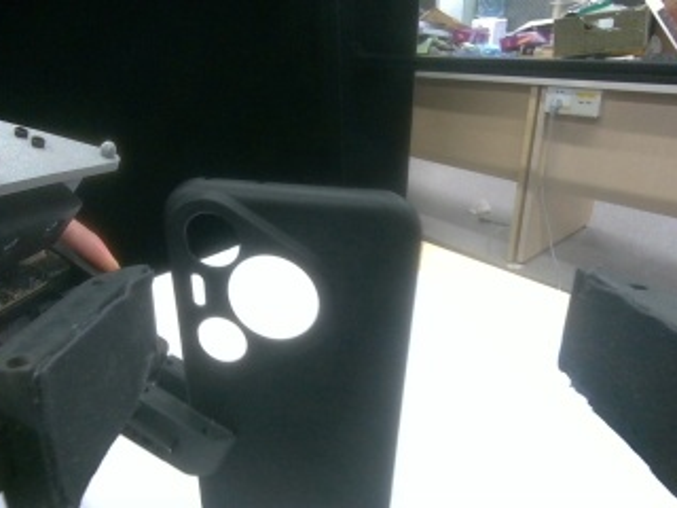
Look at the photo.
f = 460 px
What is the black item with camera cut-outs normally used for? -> Protecting a phone.
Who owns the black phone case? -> Can't tell from the photo.
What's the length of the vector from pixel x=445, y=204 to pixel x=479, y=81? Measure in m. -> 0.854
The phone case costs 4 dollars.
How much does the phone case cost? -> The phone case costs 4 dollars.
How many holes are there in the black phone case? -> Four.
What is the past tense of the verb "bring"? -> Brought.
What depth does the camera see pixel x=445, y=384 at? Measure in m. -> 0.355
